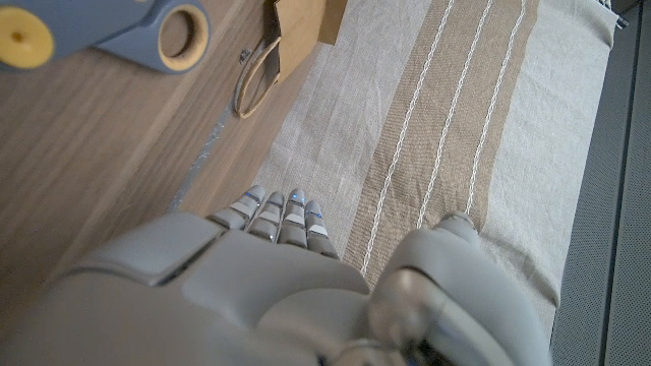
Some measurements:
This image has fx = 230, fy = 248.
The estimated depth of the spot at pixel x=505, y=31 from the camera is seventy centimetres.
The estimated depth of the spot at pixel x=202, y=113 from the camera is twenty-one centimetres.
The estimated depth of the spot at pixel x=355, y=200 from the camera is fifty-three centimetres.
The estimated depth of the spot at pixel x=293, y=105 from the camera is fifty-five centimetres.
